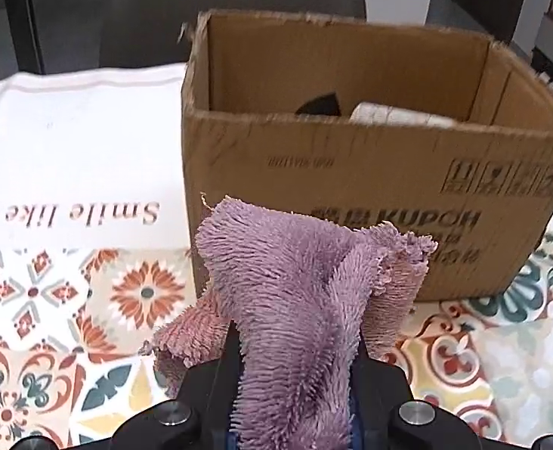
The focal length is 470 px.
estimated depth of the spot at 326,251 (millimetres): 108
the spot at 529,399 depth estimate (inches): 10.6
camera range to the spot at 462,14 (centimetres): 291.9
